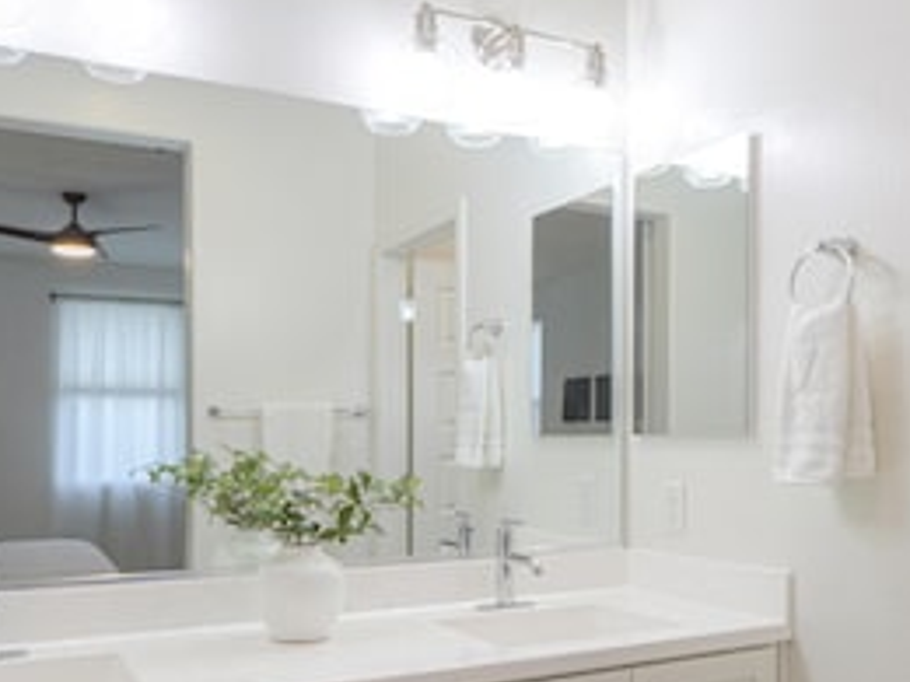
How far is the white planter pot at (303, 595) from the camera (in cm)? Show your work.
Opposite edges: (303, 546), (303, 643)
True size ~ 18.4 cm
Size in pixels = 643 - 546 = 97 px
Focal length ~ 980 px
Distance from the camera = focal length * true size / size in pixels = 980 * 18.4 / 97 = 185.9 cm
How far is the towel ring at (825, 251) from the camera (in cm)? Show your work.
Opposite edges: (789, 272), (856, 271)
True size ~ 12.9 cm
Size in pixels = sqrt((856 - 789)**2 + (272 - 271)**2) = 67 px
Distance from the camera = focal length * true size / size in pixels = 980 * 12.9 / 67 = 188.7 cm
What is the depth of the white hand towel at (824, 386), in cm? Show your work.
Opposite edges: (819, 302), (828, 483)
True size ~ 33.3 cm
Size in pixels = sqrt((828 - 819)**2 + (483 - 302)**2) = 181 px
Distance from the camera = focal length * true size / size in pixels = 980 * 33.3 / 181 = 180.3 cm
